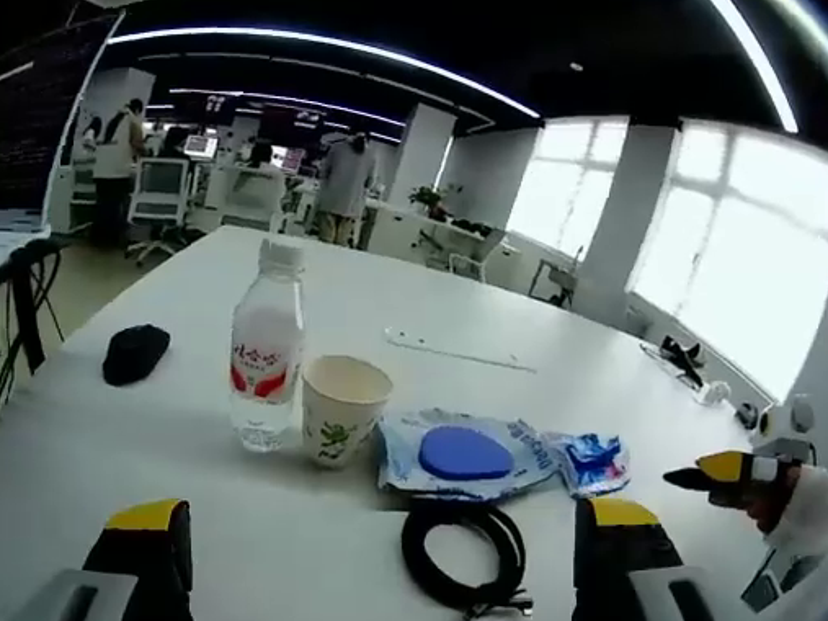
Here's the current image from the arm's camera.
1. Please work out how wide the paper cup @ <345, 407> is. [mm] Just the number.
60
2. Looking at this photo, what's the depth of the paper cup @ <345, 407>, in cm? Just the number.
25.0
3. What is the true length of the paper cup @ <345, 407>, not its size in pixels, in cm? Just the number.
8.8
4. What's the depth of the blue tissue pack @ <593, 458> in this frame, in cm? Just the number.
37.0
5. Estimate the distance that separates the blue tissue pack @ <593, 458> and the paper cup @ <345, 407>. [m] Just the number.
0.335
